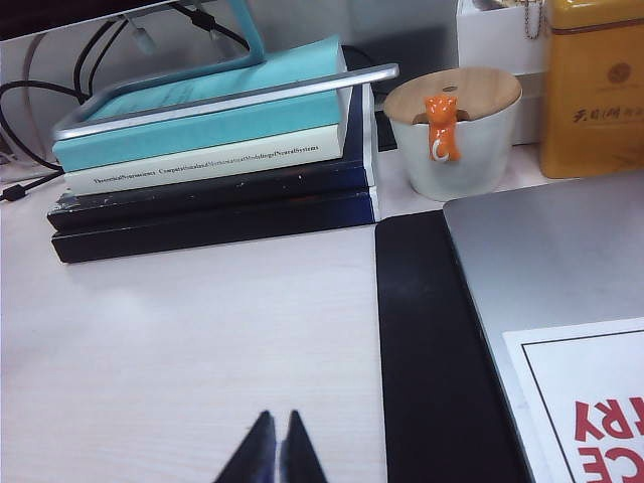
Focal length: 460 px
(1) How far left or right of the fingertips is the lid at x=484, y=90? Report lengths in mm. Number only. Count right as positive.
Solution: 123
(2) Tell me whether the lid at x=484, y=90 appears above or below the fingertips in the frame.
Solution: Above
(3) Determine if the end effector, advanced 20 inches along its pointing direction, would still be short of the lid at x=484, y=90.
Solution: No
